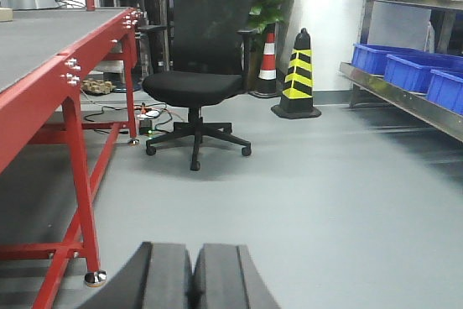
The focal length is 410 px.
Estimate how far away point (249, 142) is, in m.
2.435
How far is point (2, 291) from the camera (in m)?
1.415
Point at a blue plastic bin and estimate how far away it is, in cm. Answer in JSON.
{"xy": [444, 91], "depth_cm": 206.0}
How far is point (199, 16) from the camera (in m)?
2.402
